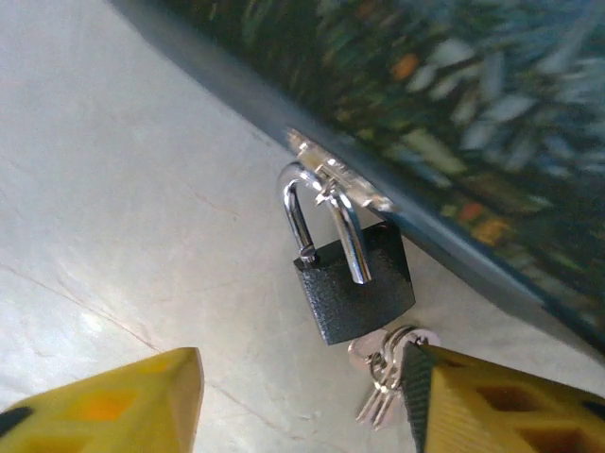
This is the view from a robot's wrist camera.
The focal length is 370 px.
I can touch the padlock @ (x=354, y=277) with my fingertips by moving 14 mm to the right, 14 mm up and 19 mm forward.
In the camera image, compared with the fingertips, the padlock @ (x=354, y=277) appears higher.
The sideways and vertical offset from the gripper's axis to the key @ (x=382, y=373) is 27 mm to the right and 28 mm down.
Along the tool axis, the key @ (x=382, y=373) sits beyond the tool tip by 24 mm.
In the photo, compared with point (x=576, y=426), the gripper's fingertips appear higher.
